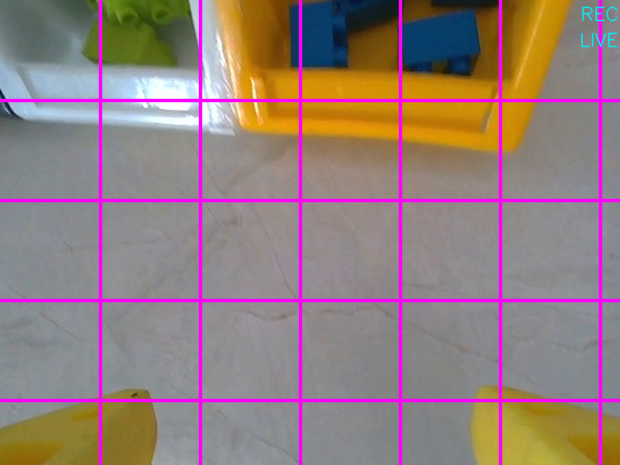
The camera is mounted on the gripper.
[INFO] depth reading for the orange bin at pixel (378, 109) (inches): 7.3
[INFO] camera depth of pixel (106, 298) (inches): 9.4
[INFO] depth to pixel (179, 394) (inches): 8.8
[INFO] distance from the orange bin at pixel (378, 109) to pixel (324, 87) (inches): 0.9
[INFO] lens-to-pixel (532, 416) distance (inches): 2.9
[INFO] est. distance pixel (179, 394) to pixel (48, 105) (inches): 6.2
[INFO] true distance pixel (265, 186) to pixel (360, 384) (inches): 4.2
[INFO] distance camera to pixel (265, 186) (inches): 9.1
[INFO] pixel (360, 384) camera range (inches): 8.2
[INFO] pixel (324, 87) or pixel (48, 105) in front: pixel (324, 87)
